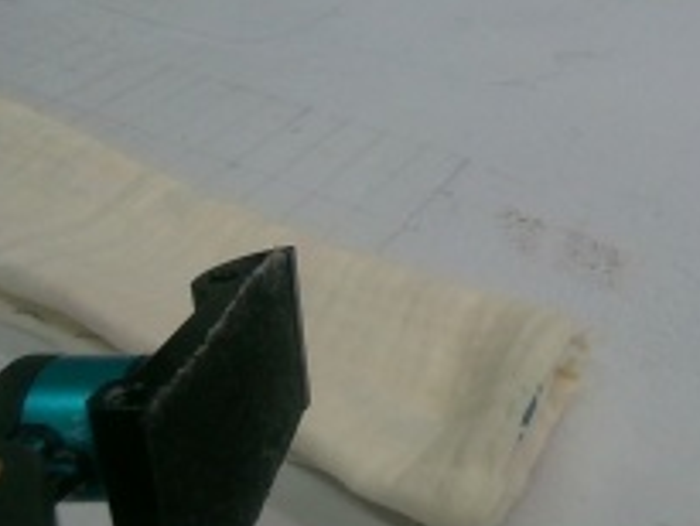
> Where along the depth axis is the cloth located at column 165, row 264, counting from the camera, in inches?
9.1 inches
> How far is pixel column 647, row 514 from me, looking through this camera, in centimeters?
17.1 centimeters
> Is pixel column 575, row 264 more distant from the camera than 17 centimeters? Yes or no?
yes
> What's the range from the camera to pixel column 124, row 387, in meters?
0.072 meters
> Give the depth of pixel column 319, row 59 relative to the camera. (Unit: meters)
0.364 meters
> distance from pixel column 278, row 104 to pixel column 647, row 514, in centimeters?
23.2 centimeters
